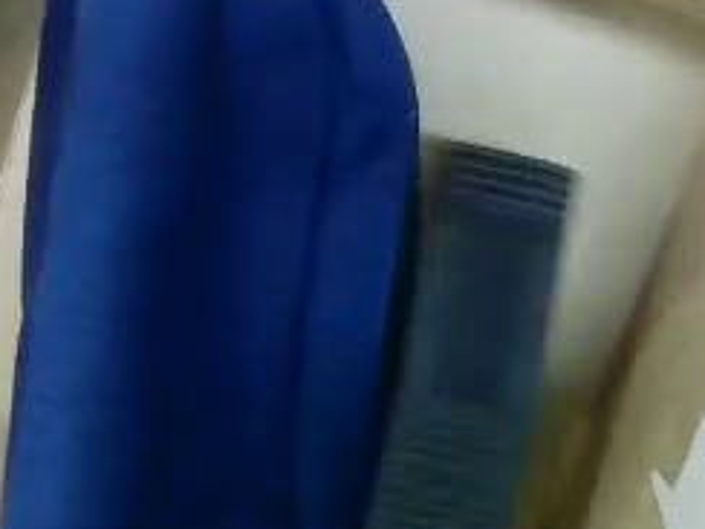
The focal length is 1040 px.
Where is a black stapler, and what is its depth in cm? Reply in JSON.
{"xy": [463, 414], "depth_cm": 25.2}
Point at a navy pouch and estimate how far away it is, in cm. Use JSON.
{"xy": [209, 313], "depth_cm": 22.3}
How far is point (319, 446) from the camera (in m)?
0.242
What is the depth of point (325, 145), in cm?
22.7
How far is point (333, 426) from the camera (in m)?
0.242
